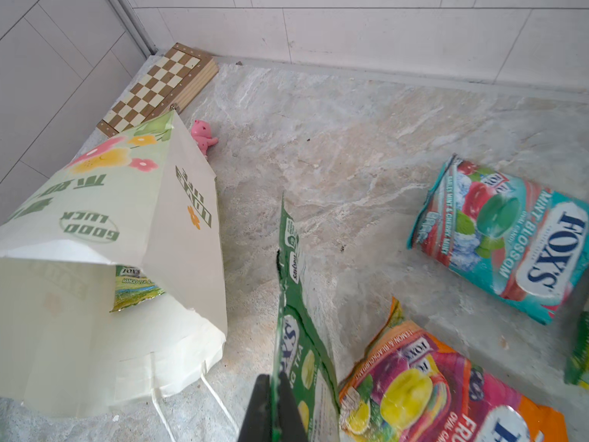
distance from the paper bag @ column 75, row 216 to the table @ column 353, row 153 is roughly 33.9 centimeters
The table @ column 353, row 153 appears at a camera distance of 39.1 centimeters.
From the lens, the paper bag @ column 75, row 216 is about 14.9 centimeters away.
The direct distance between the surface at column 348, row 395 and the surface at column 365, row 369 works out to 2.7 centimeters.
From where the picture was taken, the surface at column 534, row 275 is about 27.0 centimeters away.
Looking through the camera, the surface at column 163, row 97 is about 49.0 centimeters away.
Along the camera's viewing axis, the surface at column 251, row 100 is 48.4 centimeters out.
